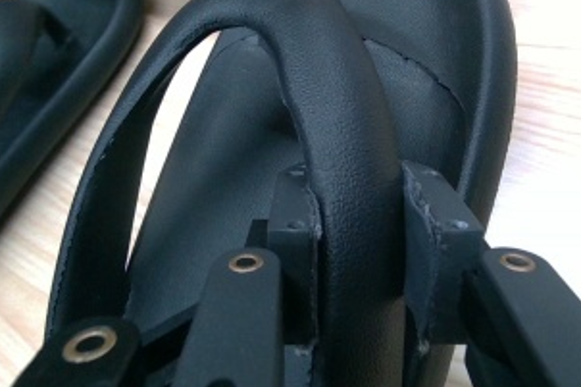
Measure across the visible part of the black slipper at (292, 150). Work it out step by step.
Real size ≈ 12.5 cm
Edge pixels: (120, 104), (491, 205)
Apparent size = √((491 − 120)² + (205 − 104)²) = 385 px
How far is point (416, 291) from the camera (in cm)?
8.0
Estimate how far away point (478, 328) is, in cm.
7.0
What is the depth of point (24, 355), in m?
0.199
